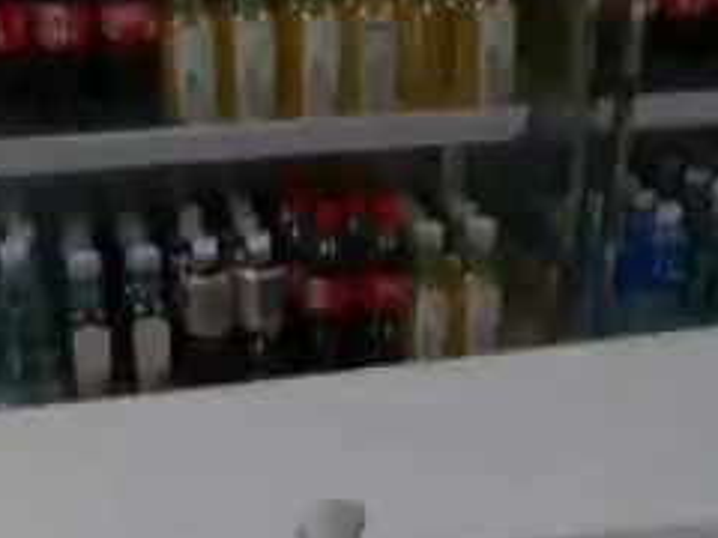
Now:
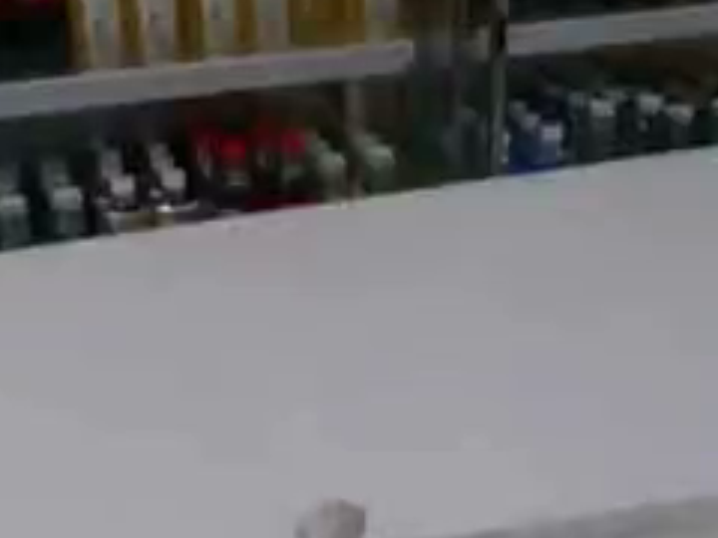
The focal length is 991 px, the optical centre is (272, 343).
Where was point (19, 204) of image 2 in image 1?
[93, 261]
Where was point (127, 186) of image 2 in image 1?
[208, 247]
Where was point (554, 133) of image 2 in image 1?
[671, 211]
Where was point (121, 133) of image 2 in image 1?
[205, 189]
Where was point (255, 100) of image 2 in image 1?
[351, 161]
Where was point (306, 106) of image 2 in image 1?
[403, 169]
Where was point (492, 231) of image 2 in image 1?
[715, 408]
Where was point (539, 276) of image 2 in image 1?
out of view
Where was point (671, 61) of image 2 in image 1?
out of view
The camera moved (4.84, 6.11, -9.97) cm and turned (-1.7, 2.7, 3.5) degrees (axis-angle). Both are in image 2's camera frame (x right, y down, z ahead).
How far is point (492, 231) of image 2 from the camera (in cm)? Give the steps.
In image 1: (715, 408)
Lens distortion: small
With the camera's turn undone = (715, 408) rotated by (1.7, -2.7, -3.5) degrees = (662, 352)
Disparity in x = 662 - 492 = 170 px
Pixels from centre = 662 - 272 = 390 px
Depth = (focal length · move right - pixels from centre · move ahead) / disparity = (991 · 4.84 - 390 · (-9.97)) / 170 = (4796.44 - (-3888.3)) / 170 = 8684.74 / 170 = 51.1 cm
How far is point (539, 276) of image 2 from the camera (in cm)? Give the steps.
In image 1: out of view, so can't triangulate
Estimated depth ≈ 45.5 cm
